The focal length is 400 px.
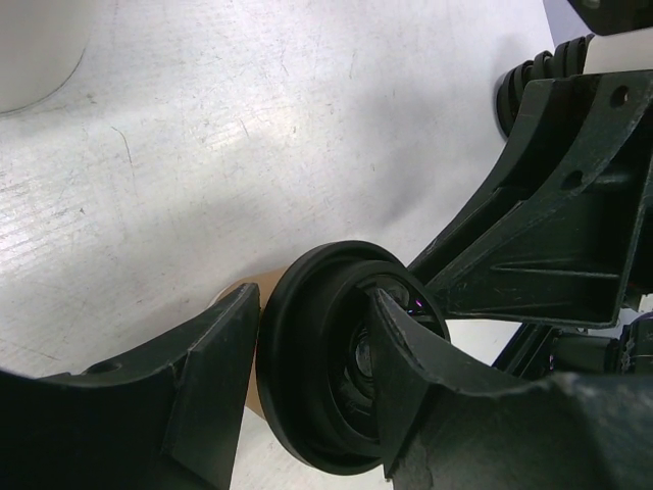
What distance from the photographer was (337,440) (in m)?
0.14

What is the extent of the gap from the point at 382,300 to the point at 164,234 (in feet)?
0.42

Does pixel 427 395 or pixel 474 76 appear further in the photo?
pixel 474 76

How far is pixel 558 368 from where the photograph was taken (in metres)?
0.42

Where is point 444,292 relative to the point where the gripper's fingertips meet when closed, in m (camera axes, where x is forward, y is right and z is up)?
(0.033, 0.060, -0.002)

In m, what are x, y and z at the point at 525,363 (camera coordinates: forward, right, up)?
(0.417, 0.211, -0.120)

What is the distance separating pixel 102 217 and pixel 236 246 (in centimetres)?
6.9

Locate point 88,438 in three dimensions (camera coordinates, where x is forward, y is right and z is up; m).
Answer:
(0.051, -0.031, -0.024)

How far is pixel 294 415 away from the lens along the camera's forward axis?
0.14 metres

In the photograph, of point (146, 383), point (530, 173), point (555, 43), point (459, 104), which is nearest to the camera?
point (146, 383)

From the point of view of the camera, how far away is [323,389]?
0.433 feet

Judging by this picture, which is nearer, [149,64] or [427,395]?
[427,395]

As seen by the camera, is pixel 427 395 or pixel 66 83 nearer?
pixel 427 395

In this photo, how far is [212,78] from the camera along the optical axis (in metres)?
0.23

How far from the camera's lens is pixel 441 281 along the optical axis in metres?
0.18

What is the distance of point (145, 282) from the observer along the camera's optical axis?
197 mm

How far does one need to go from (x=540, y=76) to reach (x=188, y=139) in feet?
1.10

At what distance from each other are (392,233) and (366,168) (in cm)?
5.3

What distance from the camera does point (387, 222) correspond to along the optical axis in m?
0.30

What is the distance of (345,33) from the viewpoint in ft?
0.95

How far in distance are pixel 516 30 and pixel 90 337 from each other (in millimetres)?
513

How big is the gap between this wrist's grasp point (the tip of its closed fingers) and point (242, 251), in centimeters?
9.3

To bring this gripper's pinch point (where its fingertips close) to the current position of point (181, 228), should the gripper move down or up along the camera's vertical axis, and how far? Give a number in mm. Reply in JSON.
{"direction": "up", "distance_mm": 28}

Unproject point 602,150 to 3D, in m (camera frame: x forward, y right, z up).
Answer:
(0.146, 0.103, 0.036)

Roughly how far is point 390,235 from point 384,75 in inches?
4.93

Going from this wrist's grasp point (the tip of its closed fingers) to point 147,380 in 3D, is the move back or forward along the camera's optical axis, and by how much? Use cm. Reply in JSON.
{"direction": "back", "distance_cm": 8.5}

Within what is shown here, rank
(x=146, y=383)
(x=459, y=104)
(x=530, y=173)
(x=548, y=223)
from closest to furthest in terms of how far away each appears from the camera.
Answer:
(x=146, y=383) < (x=548, y=223) < (x=530, y=173) < (x=459, y=104)
